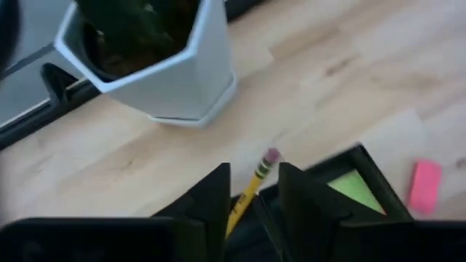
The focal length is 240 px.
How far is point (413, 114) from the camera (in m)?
0.254
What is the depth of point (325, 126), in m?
0.269
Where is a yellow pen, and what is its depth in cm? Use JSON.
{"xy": [267, 162], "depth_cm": 13.9}
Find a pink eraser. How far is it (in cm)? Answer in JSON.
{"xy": [427, 169], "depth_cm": 23.0}
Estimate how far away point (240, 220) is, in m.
0.250
